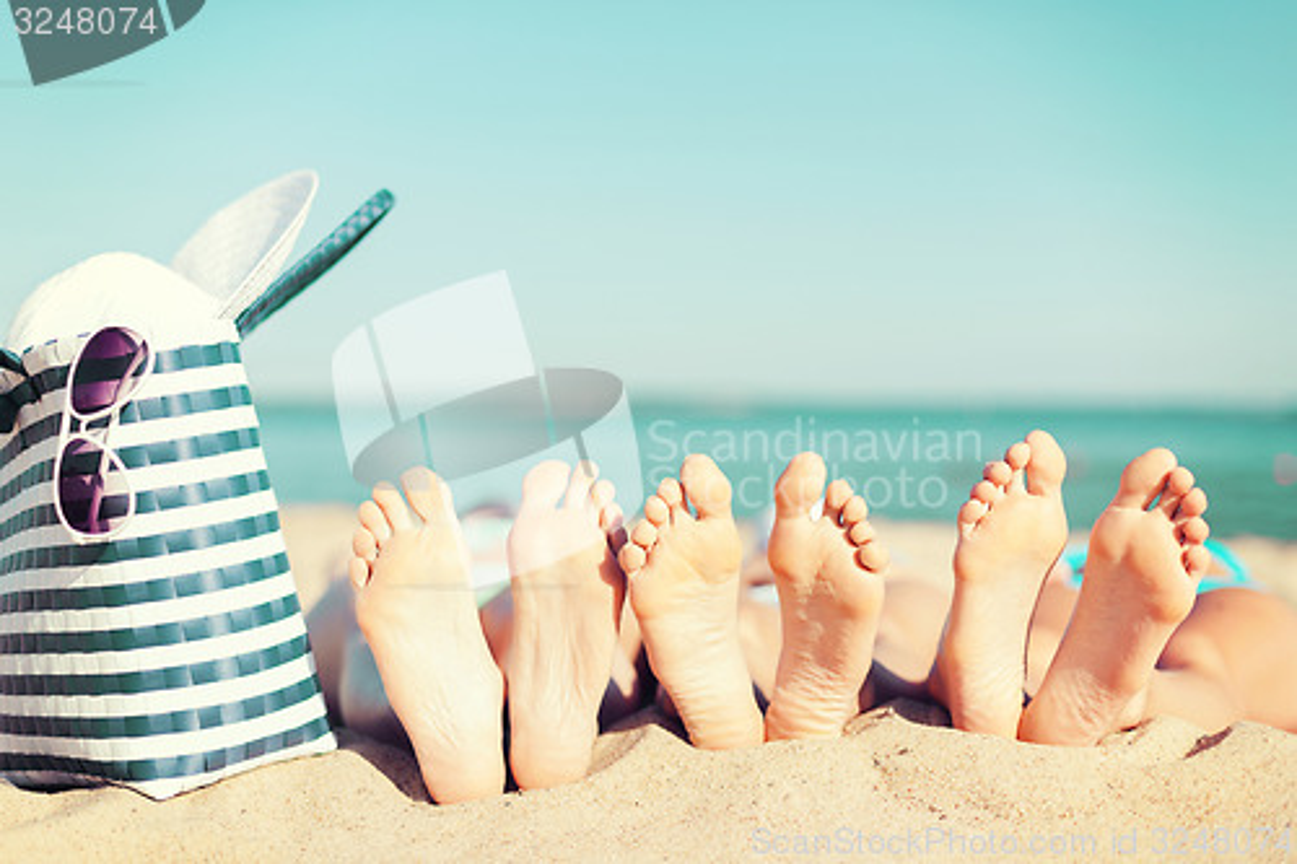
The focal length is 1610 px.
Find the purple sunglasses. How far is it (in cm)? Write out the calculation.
Location: (89, 444)
Opposite edges: (84, 540), (112, 328)
Size in the image = √((112 - 84)² + (540 - 328)²) = 214 px
Real size ≈ 14.0 cm
Depth = focal length · real size / size in the image = 1610 · 14.0 / 214 = 105.3 cm
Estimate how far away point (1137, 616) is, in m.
1.067
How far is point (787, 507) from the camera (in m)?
1.067
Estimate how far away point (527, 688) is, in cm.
108.6
